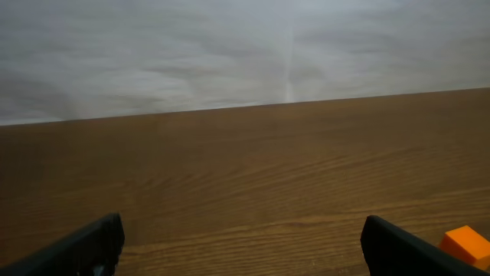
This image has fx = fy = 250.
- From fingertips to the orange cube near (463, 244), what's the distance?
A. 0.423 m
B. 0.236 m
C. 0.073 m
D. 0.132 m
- B
